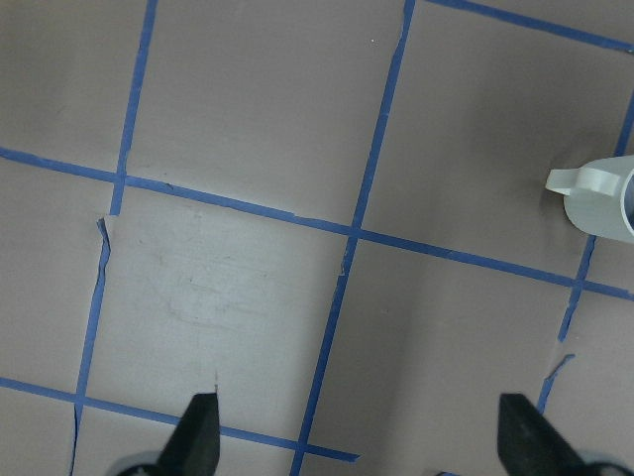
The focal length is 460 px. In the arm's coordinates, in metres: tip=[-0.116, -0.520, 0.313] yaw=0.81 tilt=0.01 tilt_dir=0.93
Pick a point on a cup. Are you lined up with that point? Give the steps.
Cup: at (598, 193)
Where the gripper would land: (327, 264)
Offset right in the image ≈ 0.232 m
Offset up in the image ≈ 0.071 m
Image right, in the arm's axes = (cos(yaw), sin(yaw)) = (cos(0.81), sin(0.81)) = (0.689, 0.724)
Image up, in the arm's axes = (-sin(yaw), cos(yaw)) = (-0.724, 0.689)
Move = offset right × image right + offset up × image up = 0.232 × (0.689, 0.724) + 0.071 × (-0.724, 0.689) = (0.108, 0.217) m
Target = tip + move = (-0.116, -0.520) + (0.108, 0.217) = (-0.008, -0.303) m
Length of the move = √(0.108² + 0.217²) = 0.242 m
Lined up (within 0.02 m)? 0.242 ≥ 0.02, so no
